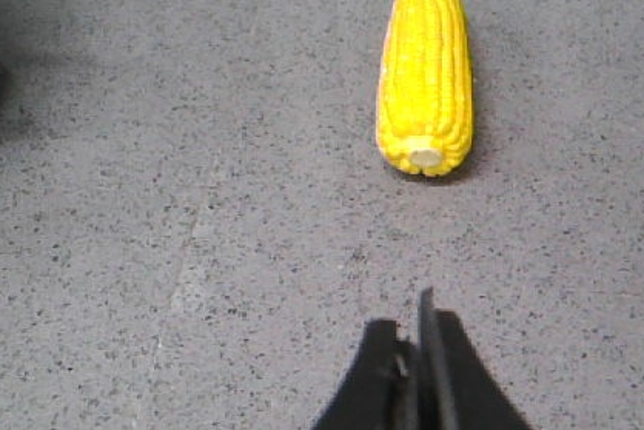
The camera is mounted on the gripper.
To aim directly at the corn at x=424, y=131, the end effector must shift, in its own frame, down.
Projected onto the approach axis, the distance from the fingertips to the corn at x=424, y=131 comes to 10.4 in.
